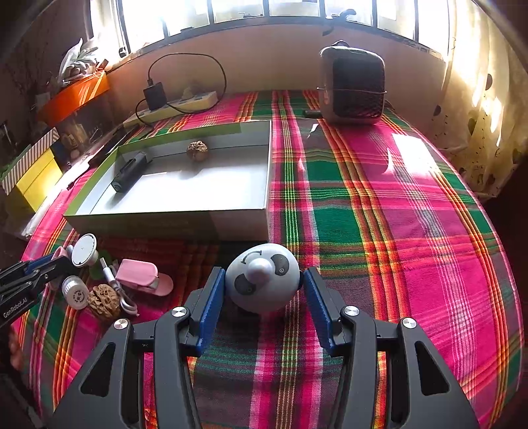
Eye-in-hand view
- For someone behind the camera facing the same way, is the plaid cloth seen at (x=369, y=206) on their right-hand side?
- Yes
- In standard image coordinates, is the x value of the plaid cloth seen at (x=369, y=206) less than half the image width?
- No
